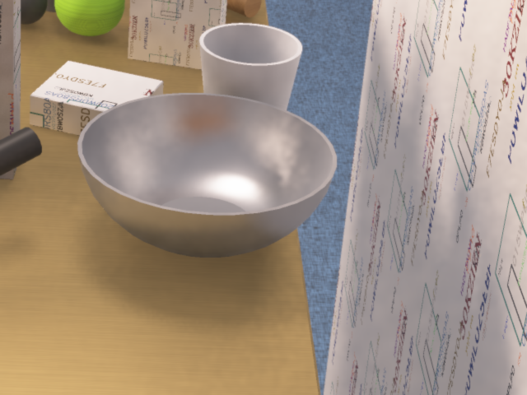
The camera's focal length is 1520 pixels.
[request] what is distance of the box at <85, 95> to the camera
Use metres.
[reply] approx. 1.218 m
[request] In this picture, how far from the camera is point <190, 2>? Use metres.
[reply] approx. 1.315 m
[request] Of the bowl at <206, 171> and point <186, 55>, which is a longer way from the camera?
[reply] point <186, 55>
[request] What depth would a depth sensor at the camera report for point <273, 18>? Use metres.
[reply] approx. 3.385 m
